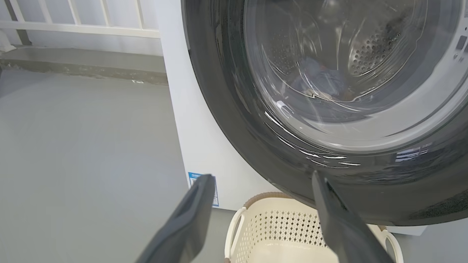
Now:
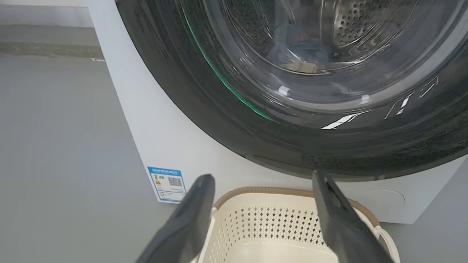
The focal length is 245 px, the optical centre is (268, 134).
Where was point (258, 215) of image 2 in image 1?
[279, 218]
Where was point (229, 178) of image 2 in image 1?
[255, 185]
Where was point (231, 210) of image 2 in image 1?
[257, 212]
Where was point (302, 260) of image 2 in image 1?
[317, 262]
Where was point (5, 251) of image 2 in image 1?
[60, 240]
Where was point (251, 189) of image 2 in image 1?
[274, 194]
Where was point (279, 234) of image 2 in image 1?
[297, 238]
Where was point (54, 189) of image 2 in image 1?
[101, 190]
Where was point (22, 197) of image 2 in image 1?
[74, 195]
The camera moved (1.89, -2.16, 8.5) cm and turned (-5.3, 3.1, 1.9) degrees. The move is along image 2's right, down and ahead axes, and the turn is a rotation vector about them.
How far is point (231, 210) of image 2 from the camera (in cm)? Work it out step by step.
Match in image 1: (257, 212)
Lens distortion: small
With the camera's turn undone = (257, 212) rotated by (5.3, -3.1, -1.9) degrees = (246, 188)
Shift in y = 188 − 210 = -22 px
Pixels from centre = 188 − 134 = 54 px
Depth = (focal length × move down − pixels from centre × move ahead) ÷ shift = (245 × (-2.16) − 54 × 8.5) ÷ (-22) = (-529.2 − 459) ÷ (-22) = -988.2 ÷ (-22) = 44.9 cm
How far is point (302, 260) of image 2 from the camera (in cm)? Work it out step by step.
Match in image 1: (317, 262)
Lens distortion: small
With the camera's turn undone = (317, 262) rotated by (5.3, -3.1, -1.9) degrees = (305, 232)
Shift in y = 232 − 260 = -28 px
Pixels from centre = 232 − 134 = 98 px
Depth = (focal length × move down − pixels from centre × move ahead) ÷ shift = (245 × (-2.16) − 98 × 8.5) ÷ (-28) = (-529.2 − 833) ÷ (-28) = -1362.2 ÷ (-28) = 48.6 cm
